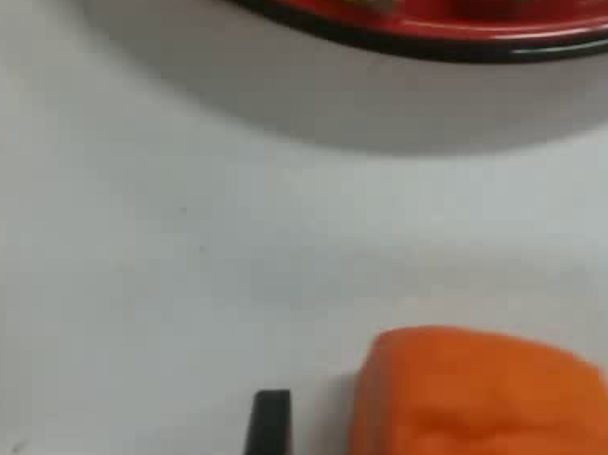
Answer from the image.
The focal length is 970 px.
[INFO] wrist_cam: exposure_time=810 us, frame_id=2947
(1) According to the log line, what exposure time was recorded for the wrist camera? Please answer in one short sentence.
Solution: The recorded exposure time was 810 us.
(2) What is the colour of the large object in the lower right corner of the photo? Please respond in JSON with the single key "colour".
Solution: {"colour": "orange"}
(3) Compute the depth of the orange block at (491,446) in camera coordinates. Use millimeters.
Solution: Approx. 176 millimeters
(4) What's the 3D distance the orange block at (491,446) to point (86,63) (millimeters)?
Solution: Approx. 136 millimeters
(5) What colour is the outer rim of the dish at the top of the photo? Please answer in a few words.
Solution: Black
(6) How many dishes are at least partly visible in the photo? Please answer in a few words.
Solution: One dish
